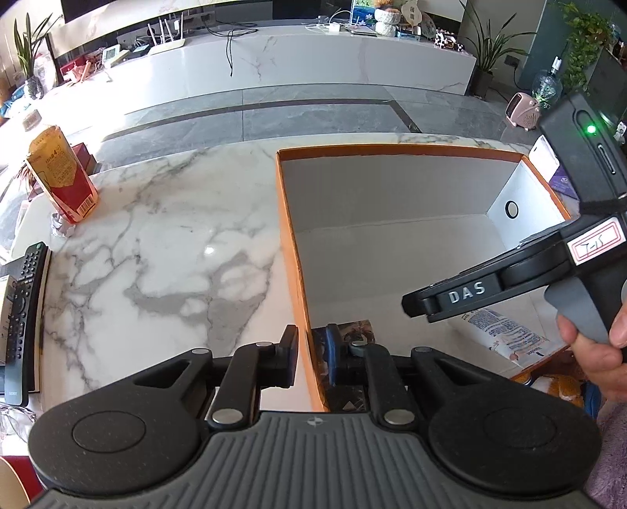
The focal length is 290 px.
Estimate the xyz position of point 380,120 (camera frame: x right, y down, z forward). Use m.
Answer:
(0.297, -0.640, 1.186)

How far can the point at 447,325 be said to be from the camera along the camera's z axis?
0.891 ft

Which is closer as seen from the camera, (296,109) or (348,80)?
(296,109)

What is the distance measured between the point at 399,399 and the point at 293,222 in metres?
0.257

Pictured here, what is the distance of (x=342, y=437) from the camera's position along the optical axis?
5.3cm

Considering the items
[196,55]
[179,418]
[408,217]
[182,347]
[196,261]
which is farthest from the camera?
[196,55]

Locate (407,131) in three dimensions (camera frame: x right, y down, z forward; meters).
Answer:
(0.411, -0.584, 1.161)

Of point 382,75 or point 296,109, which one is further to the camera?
point 382,75

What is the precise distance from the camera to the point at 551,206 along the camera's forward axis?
0.787 feet

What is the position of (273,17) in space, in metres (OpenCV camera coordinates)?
(-0.236, -1.398, 1.220)

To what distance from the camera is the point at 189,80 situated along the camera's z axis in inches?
46.10

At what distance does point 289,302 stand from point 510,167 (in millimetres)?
303

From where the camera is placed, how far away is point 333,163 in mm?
252

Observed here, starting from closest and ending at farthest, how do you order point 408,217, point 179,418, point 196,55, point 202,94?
point 179,418 < point 408,217 < point 196,55 < point 202,94

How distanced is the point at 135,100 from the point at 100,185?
124.2 centimetres

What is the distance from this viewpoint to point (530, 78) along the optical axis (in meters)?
1.563

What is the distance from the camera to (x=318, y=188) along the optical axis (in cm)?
27.6

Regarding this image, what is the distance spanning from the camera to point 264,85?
1314mm

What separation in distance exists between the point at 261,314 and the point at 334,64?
149.2 centimetres

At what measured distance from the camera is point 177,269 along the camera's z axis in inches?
11.37

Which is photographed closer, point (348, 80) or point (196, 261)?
point (196, 261)

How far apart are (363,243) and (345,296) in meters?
0.068

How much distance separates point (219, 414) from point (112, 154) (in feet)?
4.706
